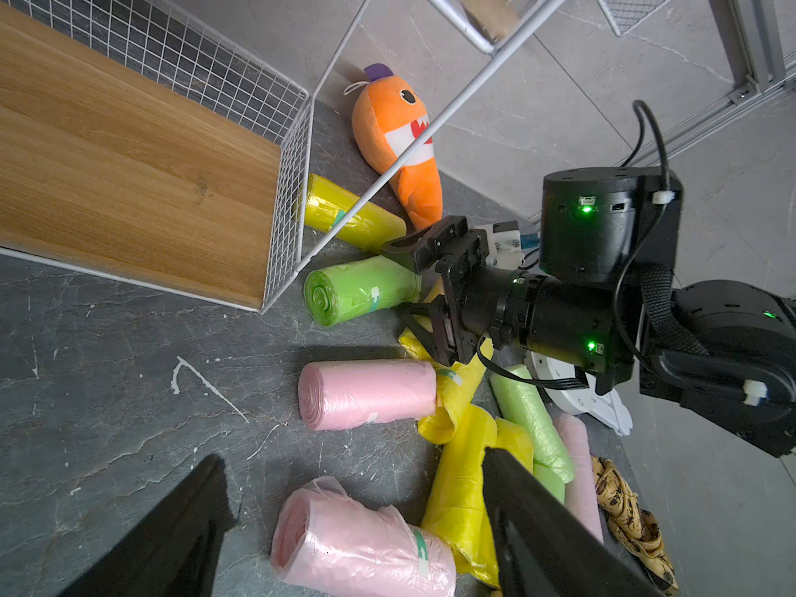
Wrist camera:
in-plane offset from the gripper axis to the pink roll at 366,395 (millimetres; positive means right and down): 8, 110
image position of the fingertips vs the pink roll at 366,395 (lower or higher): lower
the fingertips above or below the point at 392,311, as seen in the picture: below
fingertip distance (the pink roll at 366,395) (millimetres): 182
